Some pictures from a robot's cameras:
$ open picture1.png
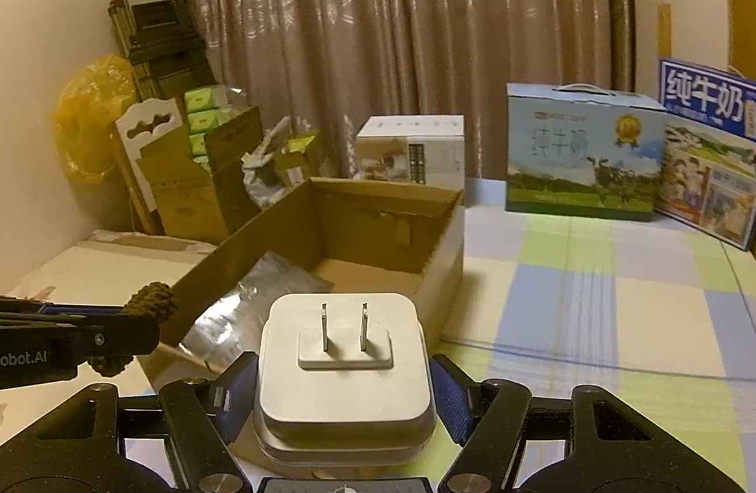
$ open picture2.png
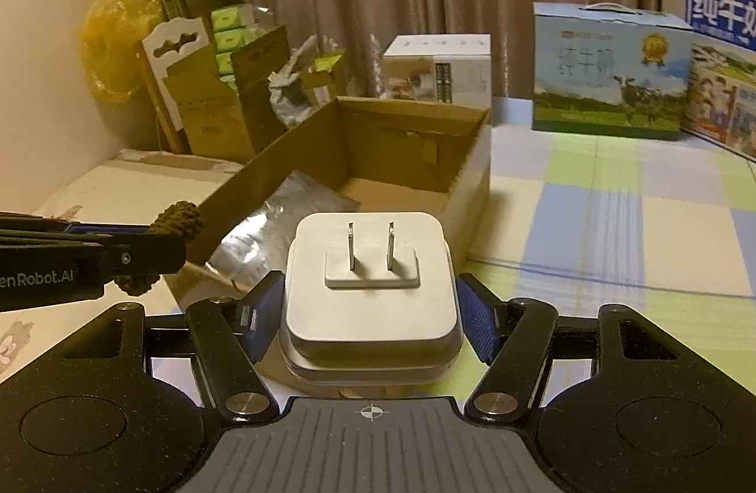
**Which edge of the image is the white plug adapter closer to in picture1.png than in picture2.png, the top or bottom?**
bottom

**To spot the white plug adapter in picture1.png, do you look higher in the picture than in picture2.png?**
no

